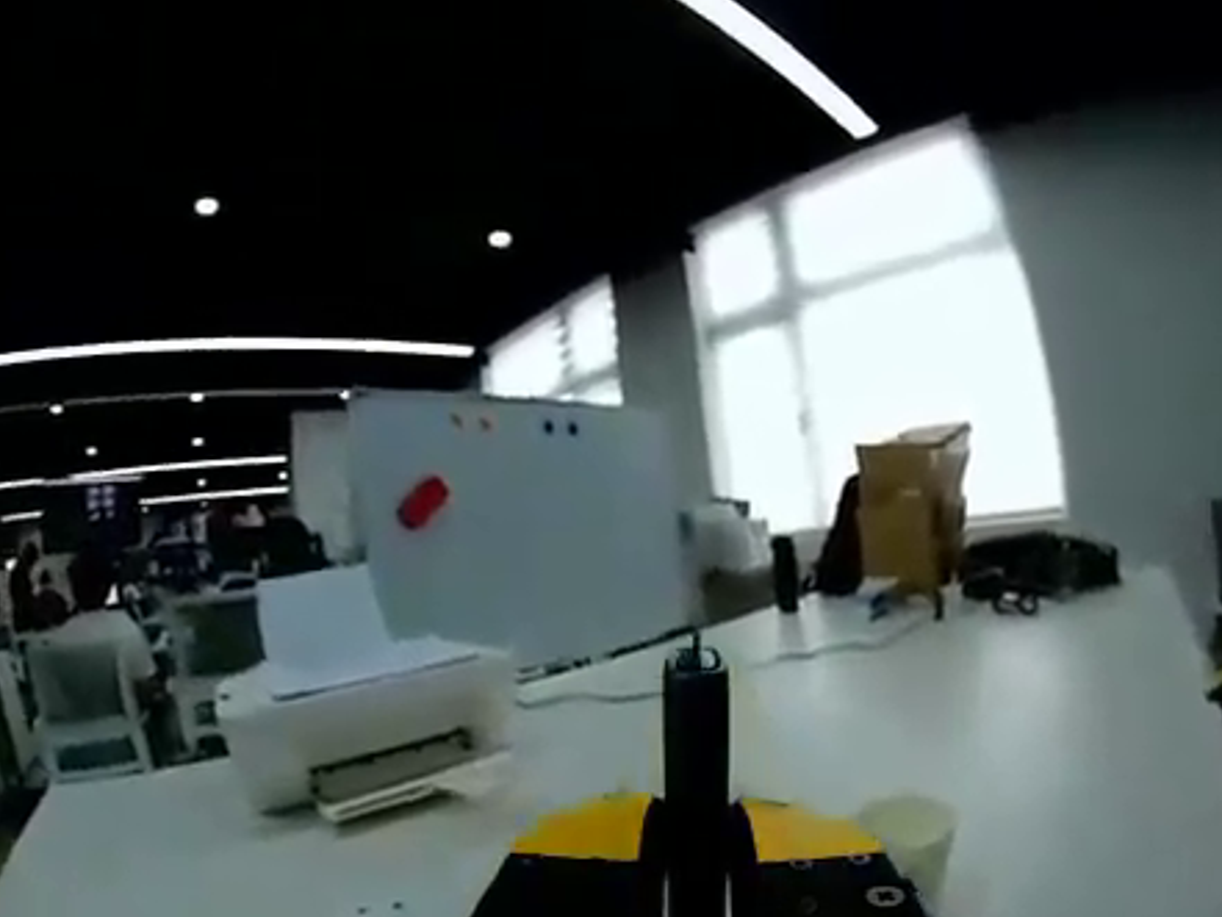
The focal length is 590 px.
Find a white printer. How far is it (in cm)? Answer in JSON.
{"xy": [361, 721], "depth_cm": 63.2}
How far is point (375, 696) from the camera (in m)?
0.632
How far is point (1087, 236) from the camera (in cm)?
165.2
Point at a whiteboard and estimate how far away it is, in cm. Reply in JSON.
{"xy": [522, 522], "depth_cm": 124.0}
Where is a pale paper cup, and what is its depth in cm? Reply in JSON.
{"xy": [910, 838], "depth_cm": 32.6}
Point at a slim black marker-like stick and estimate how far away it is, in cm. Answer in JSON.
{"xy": [694, 832], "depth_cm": 9.8}
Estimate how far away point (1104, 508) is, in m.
1.799
